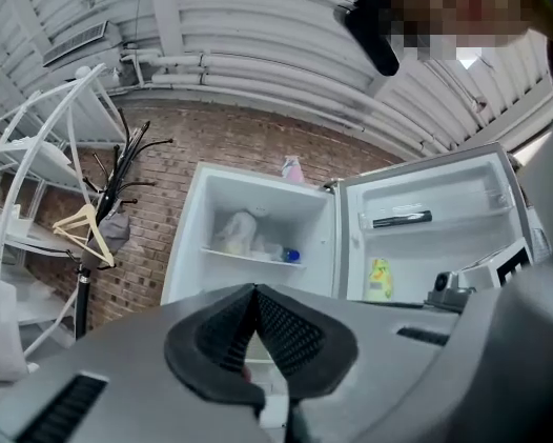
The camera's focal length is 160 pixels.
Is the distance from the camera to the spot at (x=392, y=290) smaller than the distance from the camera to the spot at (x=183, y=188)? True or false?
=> true
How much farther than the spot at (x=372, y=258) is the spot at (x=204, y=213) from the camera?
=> 160 millimetres
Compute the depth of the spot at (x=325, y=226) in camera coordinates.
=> 533 millimetres
